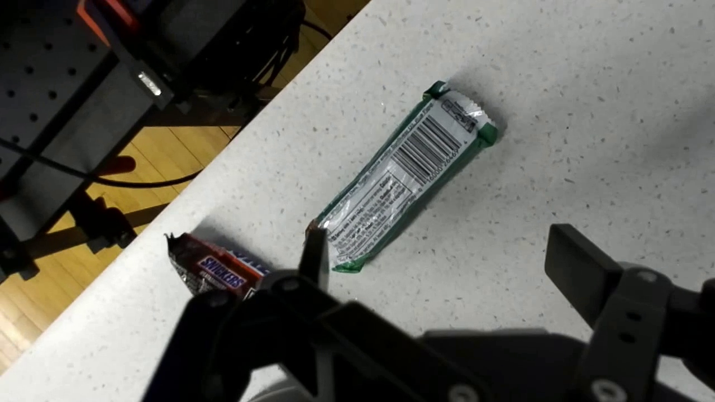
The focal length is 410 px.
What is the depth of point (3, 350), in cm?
138.2
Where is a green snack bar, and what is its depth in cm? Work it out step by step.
Pixel: (445, 132)
Endpoints: (375, 155), (422, 205)
Apparent span = √((422 - 375)² + (205 - 155)²) = 69 px
True span ≈ 4.0 cm
Distance = focal length · true span / apparent span = 410 · 4.0 / 69 = 23.8 cm
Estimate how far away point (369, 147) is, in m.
0.254
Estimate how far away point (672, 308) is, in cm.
10.4
